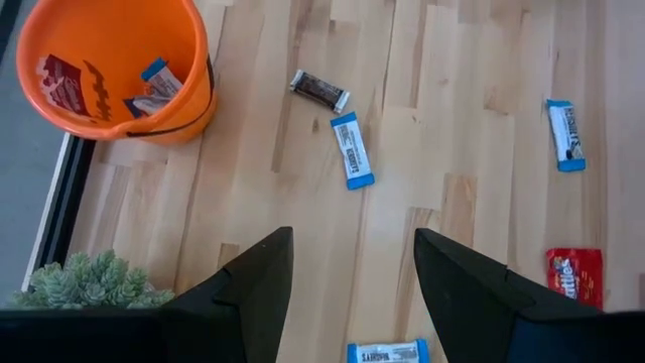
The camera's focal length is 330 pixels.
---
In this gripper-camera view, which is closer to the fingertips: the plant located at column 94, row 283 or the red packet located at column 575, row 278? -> The plant
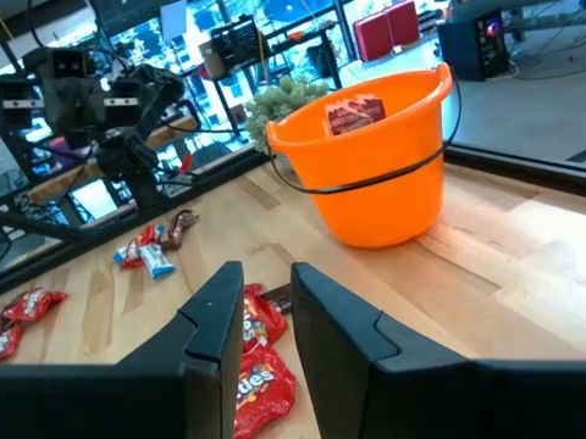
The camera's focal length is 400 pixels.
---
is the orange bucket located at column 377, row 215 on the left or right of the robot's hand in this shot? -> Right
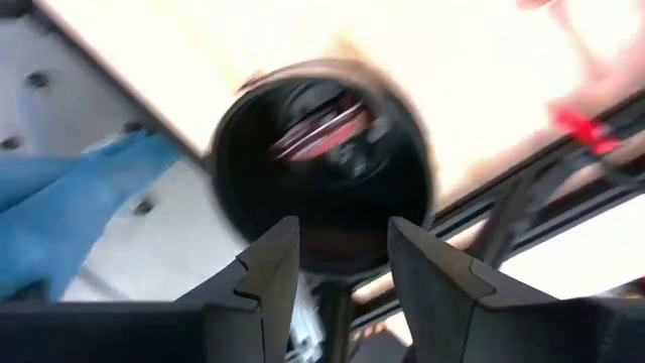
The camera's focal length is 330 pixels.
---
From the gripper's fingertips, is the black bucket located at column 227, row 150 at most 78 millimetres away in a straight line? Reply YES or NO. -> NO
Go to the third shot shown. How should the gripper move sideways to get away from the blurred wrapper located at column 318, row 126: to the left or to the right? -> Right
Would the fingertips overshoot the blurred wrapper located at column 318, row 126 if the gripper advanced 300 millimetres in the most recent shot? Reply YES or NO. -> YES
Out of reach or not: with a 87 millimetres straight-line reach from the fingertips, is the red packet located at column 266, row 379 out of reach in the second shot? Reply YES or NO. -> YES
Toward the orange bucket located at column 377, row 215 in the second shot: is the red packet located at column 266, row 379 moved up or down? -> Up
